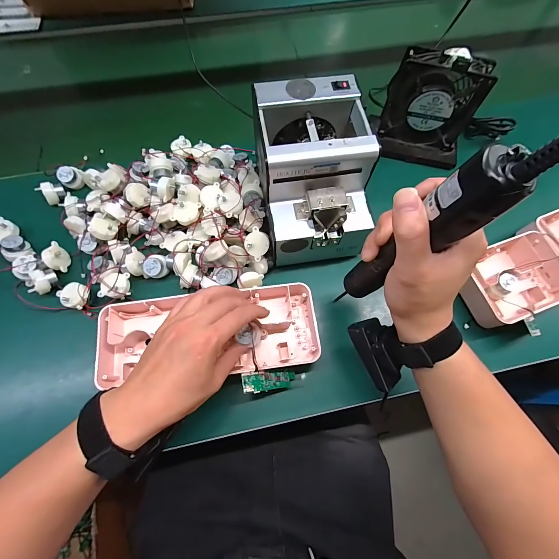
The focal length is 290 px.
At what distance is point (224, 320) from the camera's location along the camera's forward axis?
0.913 feet

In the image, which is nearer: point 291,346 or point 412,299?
point 412,299

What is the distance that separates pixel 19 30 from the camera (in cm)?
60.7

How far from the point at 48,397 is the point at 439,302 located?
0.449m

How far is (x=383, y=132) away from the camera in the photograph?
0.470 m

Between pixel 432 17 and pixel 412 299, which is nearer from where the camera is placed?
pixel 412 299

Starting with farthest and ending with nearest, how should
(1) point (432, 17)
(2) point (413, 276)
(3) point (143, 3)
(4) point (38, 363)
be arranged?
(1) point (432, 17) → (3) point (143, 3) → (4) point (38, 363) → (2) point (413, 276)

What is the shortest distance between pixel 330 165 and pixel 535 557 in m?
0.381

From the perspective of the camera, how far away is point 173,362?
0.249 meters

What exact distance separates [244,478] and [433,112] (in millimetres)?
587

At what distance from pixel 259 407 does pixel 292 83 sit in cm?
39.1

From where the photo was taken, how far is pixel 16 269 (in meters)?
0.374

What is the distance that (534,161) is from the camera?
0.472 feet

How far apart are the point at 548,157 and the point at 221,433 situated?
1.210 ft

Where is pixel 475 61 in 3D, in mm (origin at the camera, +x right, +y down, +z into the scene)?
(260, -289, 383)

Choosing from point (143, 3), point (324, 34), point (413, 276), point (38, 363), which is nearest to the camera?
point (413, 276)

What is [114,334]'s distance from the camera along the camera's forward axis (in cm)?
34.8

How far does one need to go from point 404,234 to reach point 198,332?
7.50 inches

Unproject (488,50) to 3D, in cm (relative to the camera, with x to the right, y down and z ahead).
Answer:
(61.4, -67.4, 84.9)

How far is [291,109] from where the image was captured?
0.342 metres

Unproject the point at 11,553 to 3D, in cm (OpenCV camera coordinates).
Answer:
(-19.1, 19.5, 20.6)

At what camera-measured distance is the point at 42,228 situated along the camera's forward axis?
428mm

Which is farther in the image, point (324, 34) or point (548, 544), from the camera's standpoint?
point (324, 34)
